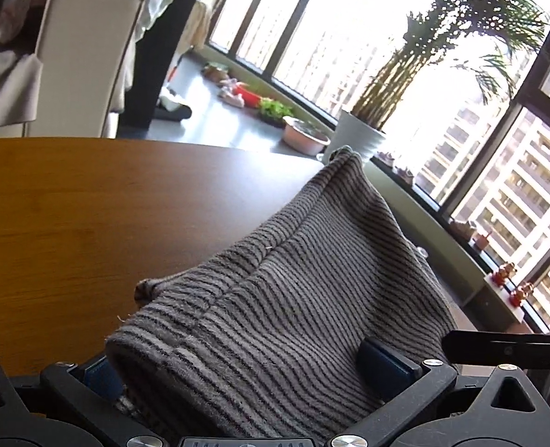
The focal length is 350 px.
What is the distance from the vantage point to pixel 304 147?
223.6 cm

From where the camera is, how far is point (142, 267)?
189mm

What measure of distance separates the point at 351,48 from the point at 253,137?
109.9 centimetres

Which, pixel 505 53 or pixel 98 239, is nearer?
pixel 98 239

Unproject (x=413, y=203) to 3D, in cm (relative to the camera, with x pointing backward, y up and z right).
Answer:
(-196.8, 13.1, 83.0)

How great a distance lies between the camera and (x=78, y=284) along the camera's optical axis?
15.8cm

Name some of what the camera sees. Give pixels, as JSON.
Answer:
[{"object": "striped garment", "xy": [292, 315]}]

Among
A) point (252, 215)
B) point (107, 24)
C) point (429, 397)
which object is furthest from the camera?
point (107, 24)

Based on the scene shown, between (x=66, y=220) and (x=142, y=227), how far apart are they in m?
0.051

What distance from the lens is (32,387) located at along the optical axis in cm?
7.0

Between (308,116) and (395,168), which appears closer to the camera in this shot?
(395,168)

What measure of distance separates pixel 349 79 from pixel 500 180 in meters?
1.309

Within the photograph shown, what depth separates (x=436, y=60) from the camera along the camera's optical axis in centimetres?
169.4

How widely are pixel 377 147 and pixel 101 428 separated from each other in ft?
6.611

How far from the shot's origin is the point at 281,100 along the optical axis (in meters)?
2.732

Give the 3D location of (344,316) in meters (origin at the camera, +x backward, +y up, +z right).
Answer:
(-0.136, -0.037, 0.029)

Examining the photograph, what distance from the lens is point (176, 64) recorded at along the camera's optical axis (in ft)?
5.539

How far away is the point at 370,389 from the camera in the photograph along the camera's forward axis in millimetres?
118
